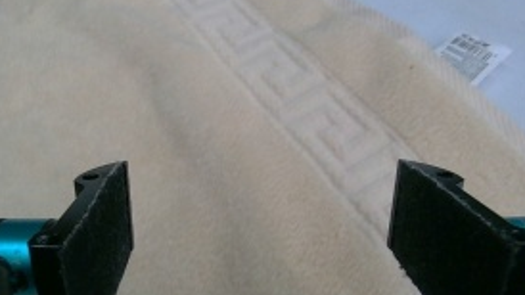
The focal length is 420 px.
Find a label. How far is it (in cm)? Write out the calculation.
Location: (474, 52)
Edges: (457, 35), (491, 69)
Size in the image = sqrt((491 - 457)**2 + (69 - 35)**2) = 48 px
Actual size ~ 2.7 cm
Distance from the camera = focal length * actual size / size in the image = 420 * 2.7 / 48 = 23.6 cm
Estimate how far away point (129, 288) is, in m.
0.16
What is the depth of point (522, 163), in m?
0.19
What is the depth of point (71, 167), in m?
0.20
